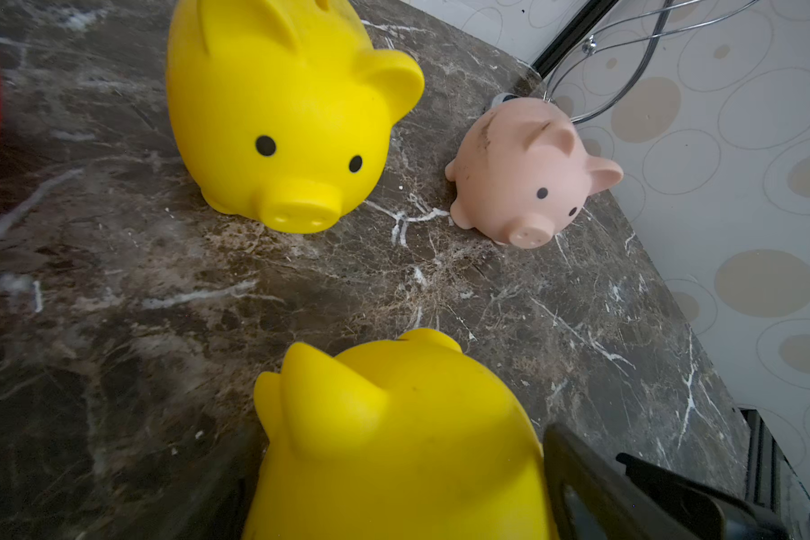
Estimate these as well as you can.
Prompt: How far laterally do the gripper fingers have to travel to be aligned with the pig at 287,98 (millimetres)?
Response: left: 40 mm

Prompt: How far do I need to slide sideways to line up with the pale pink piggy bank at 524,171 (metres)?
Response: right: 0.089 m

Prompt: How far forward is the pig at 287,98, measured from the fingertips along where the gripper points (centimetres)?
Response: 6.1 cm

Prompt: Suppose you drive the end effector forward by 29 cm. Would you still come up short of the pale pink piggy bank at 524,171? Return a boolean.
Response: false

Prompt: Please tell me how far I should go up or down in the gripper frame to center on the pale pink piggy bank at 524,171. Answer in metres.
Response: up: 0.049 m

